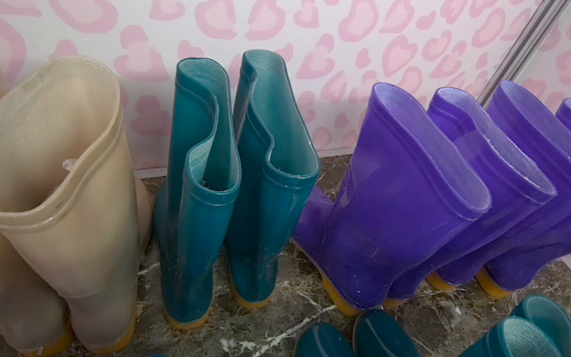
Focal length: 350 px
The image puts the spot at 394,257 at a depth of 38.4 cm.
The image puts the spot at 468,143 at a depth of 36.4 cm.
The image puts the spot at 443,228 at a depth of 30.7 cm.
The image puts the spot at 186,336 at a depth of 42.5 cm.
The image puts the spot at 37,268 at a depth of 23.8 cm.
